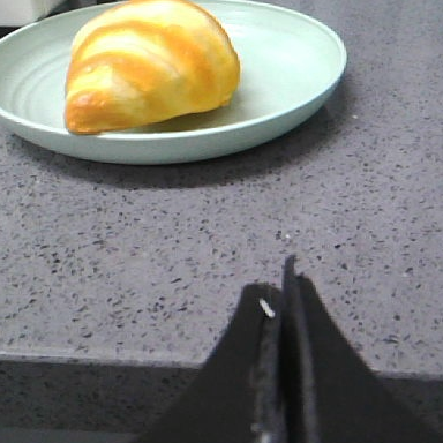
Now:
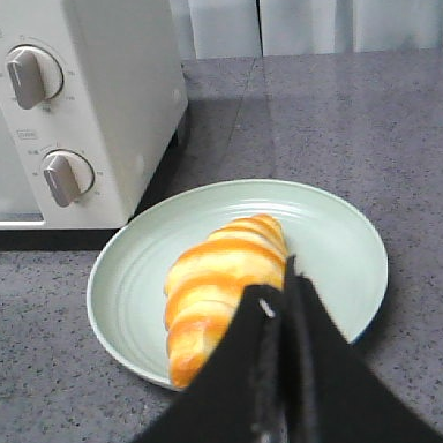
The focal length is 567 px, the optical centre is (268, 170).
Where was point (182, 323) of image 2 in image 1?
[86, 62]
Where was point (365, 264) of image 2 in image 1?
[319, 67]
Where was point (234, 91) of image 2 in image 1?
out of view
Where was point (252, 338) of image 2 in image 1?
on the gripper
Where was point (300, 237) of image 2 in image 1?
[246, 53]
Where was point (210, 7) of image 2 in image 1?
out of view
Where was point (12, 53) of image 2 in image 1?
out of view
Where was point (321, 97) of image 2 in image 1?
out of view
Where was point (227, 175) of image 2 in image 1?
hidden
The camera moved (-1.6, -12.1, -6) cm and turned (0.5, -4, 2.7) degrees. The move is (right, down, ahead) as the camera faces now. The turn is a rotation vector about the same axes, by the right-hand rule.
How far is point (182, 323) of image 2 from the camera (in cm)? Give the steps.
Match in image 1: (86, 62)
Lens distortion: small
With the camera's turn undone = (86, 62) rotated by (-0.5, 4, -2.7) degrees = (124, 77)
Disparity in y = 77 − 323 = -246 px
Pixels from centre = 77 − 170 = -93 px
Depth = (focal length × move down − pixels from centre × move ahead) / disparity = (567 × (-12.1) − (-93) × (-6)) / (-246) = (-6860.7 − 558) / (-246) = -7418.7 / (-246) = 30.2 cm
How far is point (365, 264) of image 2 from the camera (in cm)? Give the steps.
Match in image 1: (319, 67)
Lens distortion: small
With the camera's turn undone = (319, 67) rotated by (-0.5, 4, -2.7) degrees = (354, 68)
Disparity in y = 68 − 264 = -196 px
Pixels from centre = 68 − 170 = -102 px
Depth = (focal length × move down − pixels from centre × move ahead) / disparity = (567 × (-12.1) − (-102) × (-6)) / (-196) = (-6860.7 − 612) / (-196) = -7472.7 / (-196) = 38.1 cm
